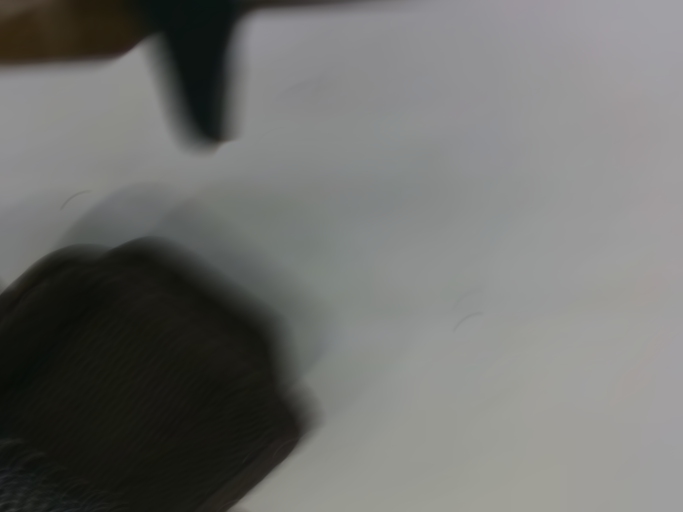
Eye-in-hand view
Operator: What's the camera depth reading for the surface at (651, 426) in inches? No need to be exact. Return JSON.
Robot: {"value_in": 21}
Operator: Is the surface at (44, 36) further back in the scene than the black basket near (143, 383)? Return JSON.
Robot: {"value": false}
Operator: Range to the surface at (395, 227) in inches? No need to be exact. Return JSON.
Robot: {"value_in": 18}
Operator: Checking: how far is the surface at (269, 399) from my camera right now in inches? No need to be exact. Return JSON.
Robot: {"value_in": 16}
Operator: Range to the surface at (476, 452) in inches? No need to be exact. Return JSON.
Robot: {"value_in": 22}
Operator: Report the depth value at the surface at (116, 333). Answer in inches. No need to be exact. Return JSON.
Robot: {"value_in": 19}
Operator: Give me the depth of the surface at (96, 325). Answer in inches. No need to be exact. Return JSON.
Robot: {"value_in": 19}
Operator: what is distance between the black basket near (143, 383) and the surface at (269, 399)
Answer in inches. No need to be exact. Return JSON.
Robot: {"value_in": 6}
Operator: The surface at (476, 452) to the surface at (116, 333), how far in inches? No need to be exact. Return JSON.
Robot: {"value_in": 12}
